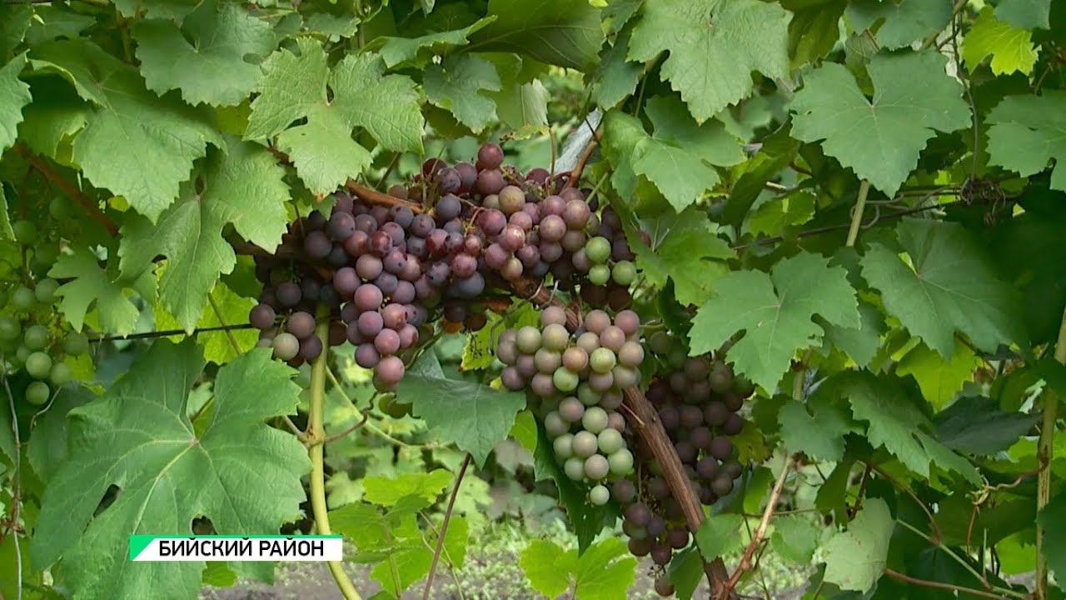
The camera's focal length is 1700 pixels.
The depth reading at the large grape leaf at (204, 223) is 43.1 inches.
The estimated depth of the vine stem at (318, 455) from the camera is 46.1 inches.
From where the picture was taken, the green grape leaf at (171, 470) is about 43.4 inches away.
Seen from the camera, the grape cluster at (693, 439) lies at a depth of 49.3 inches.
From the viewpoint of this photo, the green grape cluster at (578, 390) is 46.1 inches away.
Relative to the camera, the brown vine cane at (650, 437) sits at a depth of 48.0 inches.
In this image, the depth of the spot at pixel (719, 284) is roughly 45.4 inches.
